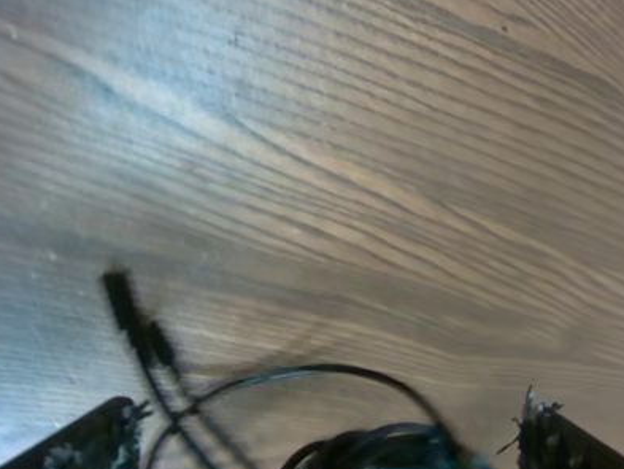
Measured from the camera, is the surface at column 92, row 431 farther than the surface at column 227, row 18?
Nope.

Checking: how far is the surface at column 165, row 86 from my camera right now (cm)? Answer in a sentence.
In camera coordinates, the surface at column 165, row 86 has a depth of 22.8 centimeters.

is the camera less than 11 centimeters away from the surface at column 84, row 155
Nope.

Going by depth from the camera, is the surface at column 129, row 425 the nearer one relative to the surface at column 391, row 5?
Yep.

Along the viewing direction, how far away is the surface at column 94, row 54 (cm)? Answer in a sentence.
The range from the camera to the surface at column 94, row 54 is 21.4 centimeters.

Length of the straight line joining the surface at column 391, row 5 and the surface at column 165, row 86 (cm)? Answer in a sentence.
A string stretched from the surface at column 391, row 5 to the surface at column 165, row 86 would measure 12.2 centimeters.

